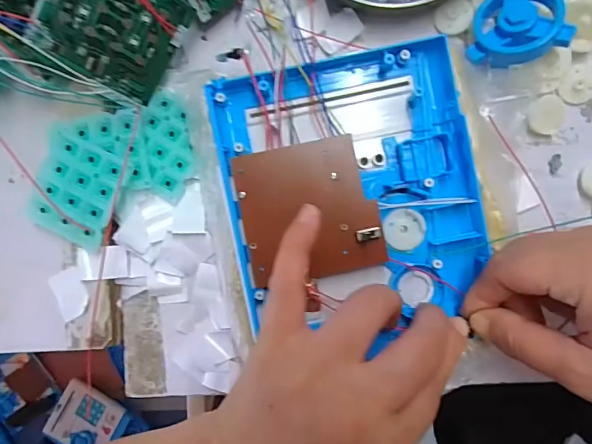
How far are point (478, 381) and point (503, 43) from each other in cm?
20.0

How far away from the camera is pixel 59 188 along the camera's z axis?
10.38 inches

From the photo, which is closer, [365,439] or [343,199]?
[365,439]

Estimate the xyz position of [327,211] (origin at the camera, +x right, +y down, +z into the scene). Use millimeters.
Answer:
(17, -6, 241)

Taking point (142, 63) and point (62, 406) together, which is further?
point (62, 406)

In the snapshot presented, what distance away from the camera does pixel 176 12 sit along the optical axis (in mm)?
261

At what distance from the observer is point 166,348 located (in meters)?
0.288

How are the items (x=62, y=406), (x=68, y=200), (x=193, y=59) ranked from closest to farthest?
(x=68, y=200) < (x=193, y=59) < (x=62, y=406)

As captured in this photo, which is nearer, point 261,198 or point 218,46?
point 261,198

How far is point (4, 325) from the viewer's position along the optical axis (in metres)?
0.285

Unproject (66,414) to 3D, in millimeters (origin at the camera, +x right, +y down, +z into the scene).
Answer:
(-483, 406, 945)

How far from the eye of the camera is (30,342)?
0.281 metres

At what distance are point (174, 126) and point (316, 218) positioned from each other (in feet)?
0.432

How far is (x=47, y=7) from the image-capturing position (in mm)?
246

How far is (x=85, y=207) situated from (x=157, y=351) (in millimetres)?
102

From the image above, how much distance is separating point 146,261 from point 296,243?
0.127 m

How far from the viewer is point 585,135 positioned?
0.893 feet

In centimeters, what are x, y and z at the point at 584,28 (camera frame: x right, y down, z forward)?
(17.2, -11.5, 25.7)

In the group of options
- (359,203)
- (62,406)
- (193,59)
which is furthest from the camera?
(62,406)

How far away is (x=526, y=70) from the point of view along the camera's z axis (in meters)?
0.264

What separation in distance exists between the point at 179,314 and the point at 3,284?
0.114 metres

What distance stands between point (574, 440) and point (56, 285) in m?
0.372

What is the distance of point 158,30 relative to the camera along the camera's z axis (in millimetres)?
265
